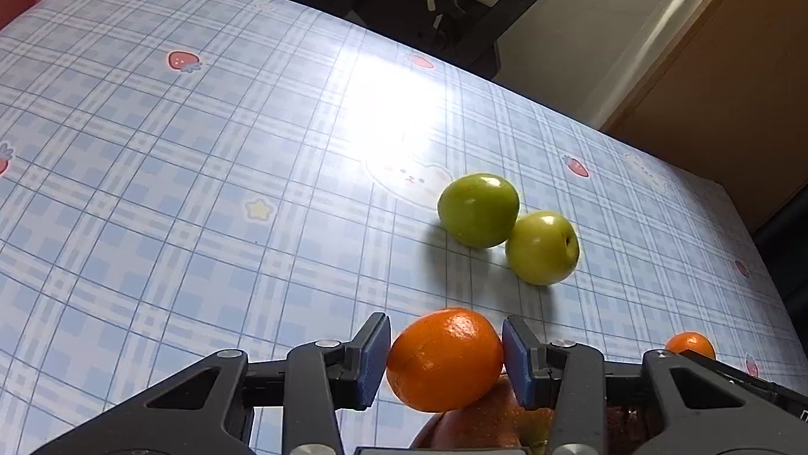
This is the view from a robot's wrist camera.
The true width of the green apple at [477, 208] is 5 cm.
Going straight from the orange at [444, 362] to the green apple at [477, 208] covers 13 cm.
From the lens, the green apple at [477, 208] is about 25 cm away.
